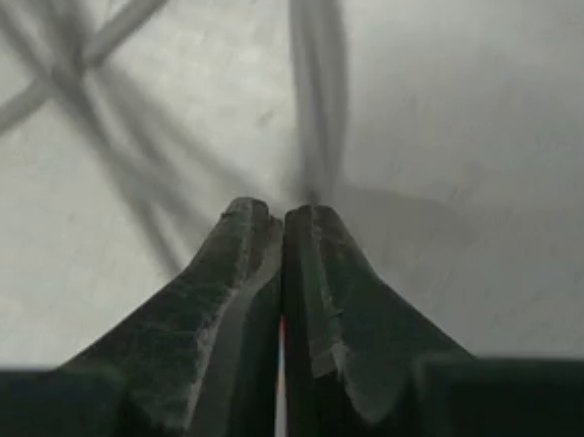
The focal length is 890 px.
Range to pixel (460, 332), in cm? 16.6 centimetres
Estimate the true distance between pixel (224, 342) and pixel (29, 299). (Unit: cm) 11.3 centimetres
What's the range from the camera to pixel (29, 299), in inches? 7.5 inches
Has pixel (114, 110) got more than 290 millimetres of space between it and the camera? no
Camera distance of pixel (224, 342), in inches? 3.5 inches
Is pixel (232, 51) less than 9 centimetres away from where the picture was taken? no
